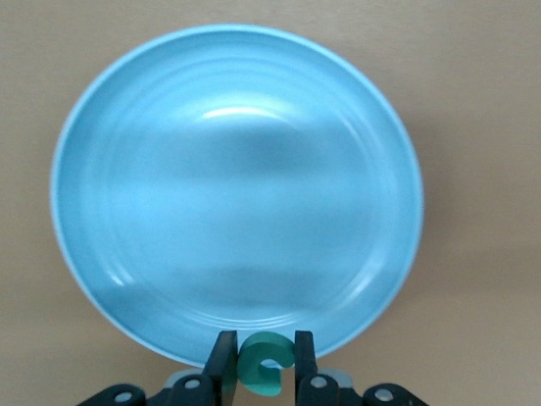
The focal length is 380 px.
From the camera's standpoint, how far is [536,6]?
7.53 inches

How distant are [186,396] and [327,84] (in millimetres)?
154

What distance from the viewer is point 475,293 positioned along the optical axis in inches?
9.60

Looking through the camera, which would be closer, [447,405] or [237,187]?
[237,187]

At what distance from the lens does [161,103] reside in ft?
0.678

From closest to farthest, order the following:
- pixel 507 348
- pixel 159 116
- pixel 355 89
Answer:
1. pixel 355 89
2. pixel 159 116
3. pixel 507 348

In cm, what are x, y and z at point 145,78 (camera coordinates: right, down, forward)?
(-6.4, -6.4, 19.8)

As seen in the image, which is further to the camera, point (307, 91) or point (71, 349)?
point (71, 349)

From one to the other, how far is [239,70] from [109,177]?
94mm

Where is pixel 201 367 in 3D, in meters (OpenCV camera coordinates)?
(-0.042, 0.101, 0.232)

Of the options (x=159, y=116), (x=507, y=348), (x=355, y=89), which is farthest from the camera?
(x=507, y=348)

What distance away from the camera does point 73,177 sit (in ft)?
0.680

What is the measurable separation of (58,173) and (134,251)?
0.061 meters

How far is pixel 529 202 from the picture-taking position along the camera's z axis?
0.224 m

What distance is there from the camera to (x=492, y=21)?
7.64 inches

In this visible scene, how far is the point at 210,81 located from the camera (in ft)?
0.663

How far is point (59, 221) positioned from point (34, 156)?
0.145 ft

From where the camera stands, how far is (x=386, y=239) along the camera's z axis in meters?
0.216

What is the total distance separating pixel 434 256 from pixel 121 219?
19.4 centimetres

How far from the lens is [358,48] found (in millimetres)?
200

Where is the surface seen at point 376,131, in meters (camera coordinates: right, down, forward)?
(0.056, -0.037, 0.198)

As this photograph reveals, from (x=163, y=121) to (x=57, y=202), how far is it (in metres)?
0.070

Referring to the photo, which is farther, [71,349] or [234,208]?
[71,349]
